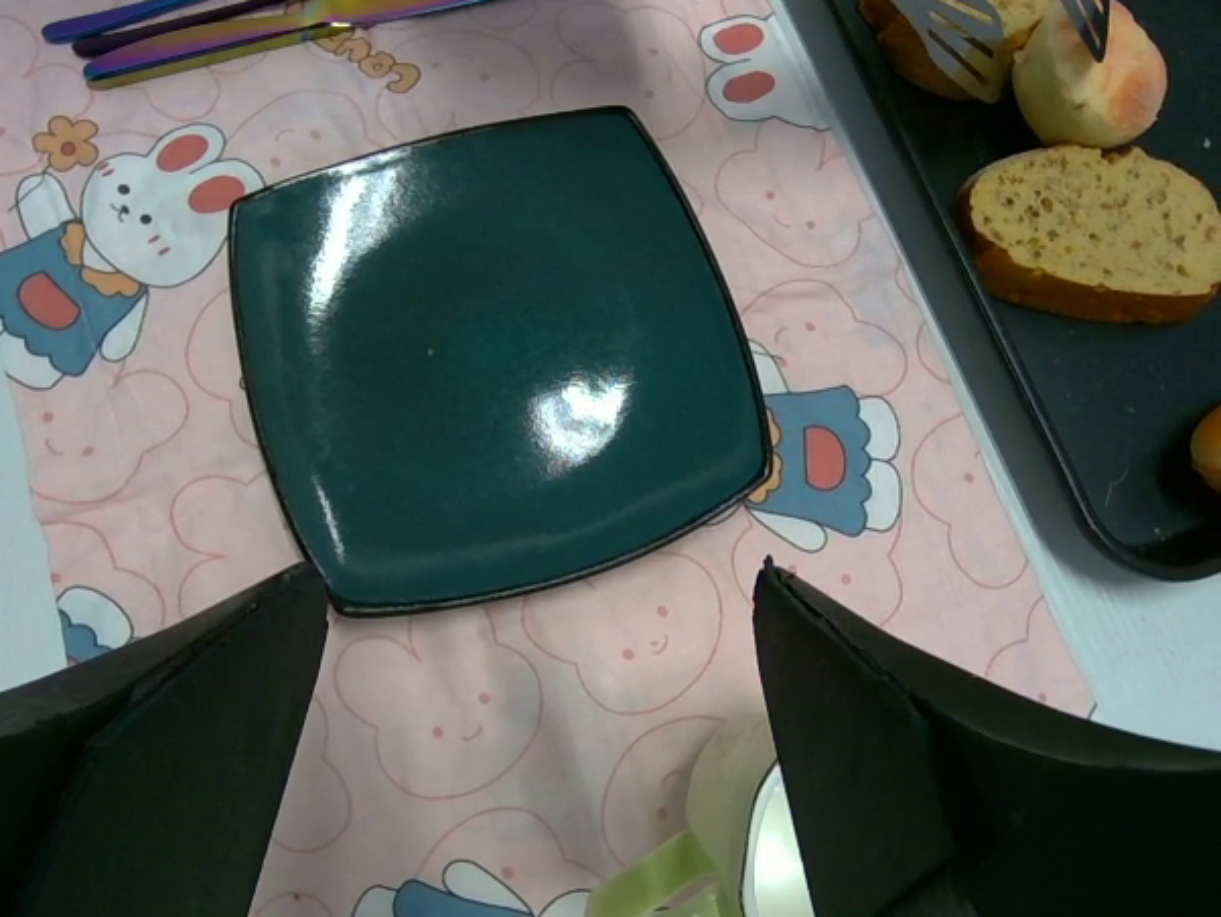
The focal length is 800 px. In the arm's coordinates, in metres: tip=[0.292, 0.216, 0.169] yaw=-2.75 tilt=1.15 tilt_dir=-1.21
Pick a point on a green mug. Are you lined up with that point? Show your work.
Green mug: pixel (737, 865)
Going straight down, the gripper lands at: (525, 645)
Offset right in the picture ≈ 0.048 m
Offset up in the picture ≈ -0.058 m
Picture right, in the arm's axes = (cos(yaw), sin(yaw)) = (cos(-2.75), sin(-2.75)) = (-0.924, -0.382)
Picture up, in the arm's axes = (-sin(yaw), cos(yaw)) = (0.382, -0.924)
Move = offset right × picture right + offset up × picture up = 0.048 × (-0.924, -0.382) + (-0.058) × (0.382, -0.924) = (-0.067, 0.035) m
New position = tip + move = (0.292, 0.216) + (-0.067, 0.035) = (0.225, 0.251) m
Length of the move = √((-0.067)² + 0.035²) = 0.076 m
Lined up (within 0.02 m)? 0.076 ≥ 0.02, so no
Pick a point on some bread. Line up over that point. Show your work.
Bread: pixel (1084, 232)
Going straight down, the gripper lands at: (525, 645)
Offset right in the picture ≈ 0.224 m
Offset up in the picture ≈ 0.167 m
Picture right, in the arm's axes = (cos(yaw), sin(yaw)) = (cos(-2.75), sin(-2.75)) = (-0.924, -0.382)
Picture up, in the arm's axes = (-sin(yaw), cos(yaw)) = (0.382, -0.924)
Move = offset right × picture right + offset up × picture up = 0.224 × (-0.924, -0.382) + 0.167 × (0.382, -0.924) = (-0.143, -0.240) m
New position = tip + move = (0.292, 0.216) + (-0.143, -0.240) = (0.149, -0.024) m
Length of the move = √((-0.143)² + (-0.240)²) = 0.279 m
Lined up to begin with (within 0.02 m)? 0.279 ≥ 0.02, so no
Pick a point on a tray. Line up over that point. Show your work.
Tray: pixel (1120, 394)
Going straight down, the gripper lands at: (525, 645)
Offset right in the picture ≈ 0.246 m
Offset up in the picture ≈ 0.106 m
Picture right, in the arm's axes = (cos(yaw), sin(yaw)) = (cos(-2.75), sin(-2.75)) = (-0.924, -0.382)
Picture up, in the arm's axes = (-sin(yaw), cos(yaw)) = (0.382, -0.924)
Move = offset right × picture right + offset up × picture up = 0.246 × (-0.924, -0.382) + 0.106 × (0.382, -0.924) = (-0.187, -0.192) m
New position = tip + move = (0.292, 0.216) + (-0.187, -0.192) = (0.105, 0.024) m
Length of the move = √((-0.187)² + (-0.192)²) = 0.268 m
Lined up to begin with (within 0.02 m)? 0.268 ≥ 0.02, so no
